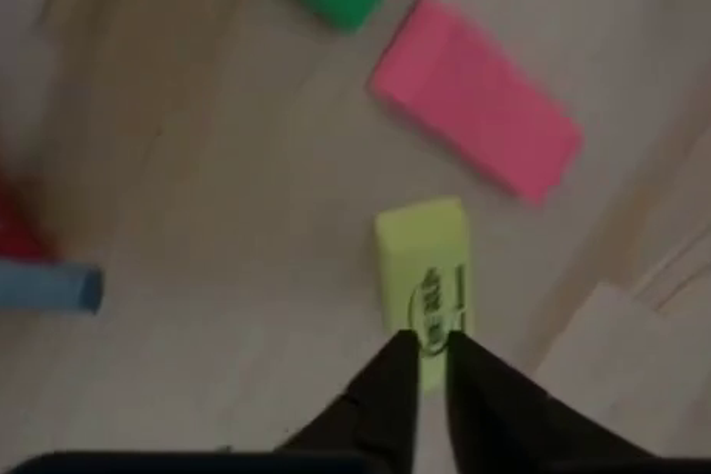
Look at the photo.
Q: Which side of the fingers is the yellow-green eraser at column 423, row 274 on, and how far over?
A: Something like 0.2 centimetres left.
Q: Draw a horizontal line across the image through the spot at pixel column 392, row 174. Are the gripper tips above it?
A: No.
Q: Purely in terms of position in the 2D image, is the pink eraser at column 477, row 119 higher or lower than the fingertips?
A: The pink eraser at column 477, row 119 is higher in the 2D image.
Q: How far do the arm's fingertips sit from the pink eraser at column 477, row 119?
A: About 5.2 centimetres.
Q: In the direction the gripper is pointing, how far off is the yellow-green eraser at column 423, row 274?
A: 1.7 centimetres or so.
